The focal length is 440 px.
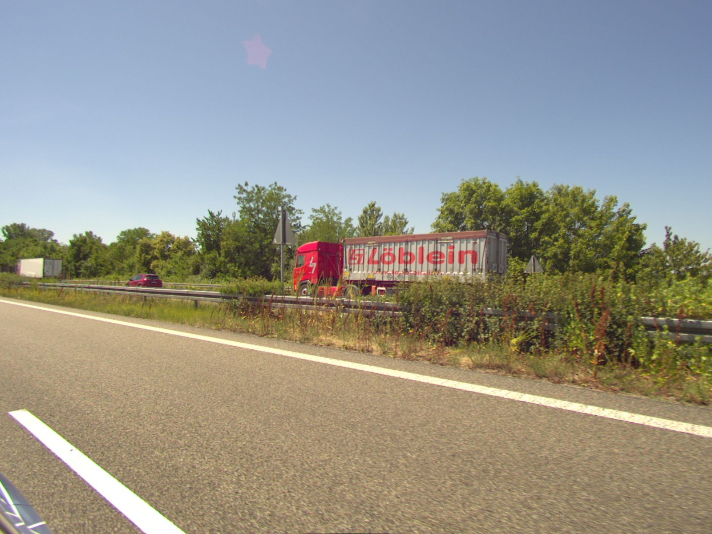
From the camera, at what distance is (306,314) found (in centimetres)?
1017

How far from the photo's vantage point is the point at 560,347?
6887 mm

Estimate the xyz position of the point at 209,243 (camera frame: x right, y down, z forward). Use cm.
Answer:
(-1939, -307, 5858)

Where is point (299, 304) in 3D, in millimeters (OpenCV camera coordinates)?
(-1322, 846, 10313)

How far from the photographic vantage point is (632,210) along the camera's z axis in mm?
29708

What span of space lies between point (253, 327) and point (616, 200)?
2791 cm

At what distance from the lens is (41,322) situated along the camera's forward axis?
508 inches

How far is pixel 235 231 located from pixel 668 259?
40890 millimetres

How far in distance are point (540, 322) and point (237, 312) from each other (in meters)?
8.94

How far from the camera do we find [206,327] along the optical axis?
1140 centimetres

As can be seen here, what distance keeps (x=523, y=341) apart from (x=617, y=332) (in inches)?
50.9

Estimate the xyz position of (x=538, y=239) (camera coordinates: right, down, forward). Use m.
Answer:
(8.55, -1.25, 20.85)

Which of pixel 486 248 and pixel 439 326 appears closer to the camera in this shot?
pixel 439 326

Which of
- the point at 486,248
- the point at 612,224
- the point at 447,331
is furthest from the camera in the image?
the point at 612,224

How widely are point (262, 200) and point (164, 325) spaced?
1722 inches

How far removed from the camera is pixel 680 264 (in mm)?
26175

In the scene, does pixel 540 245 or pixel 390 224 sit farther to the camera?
pixel 390 224

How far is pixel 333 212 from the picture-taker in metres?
46.5

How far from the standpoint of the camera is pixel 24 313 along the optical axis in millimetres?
16056

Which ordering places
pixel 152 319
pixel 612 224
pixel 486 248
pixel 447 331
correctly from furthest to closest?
pixel 612 224 > pixel 486 248 > pixel 152 319 > pixel 447 331

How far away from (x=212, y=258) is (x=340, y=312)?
50.7 m

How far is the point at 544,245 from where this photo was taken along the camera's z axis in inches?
843

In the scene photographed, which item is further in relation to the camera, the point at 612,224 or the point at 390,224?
the point at 390,224
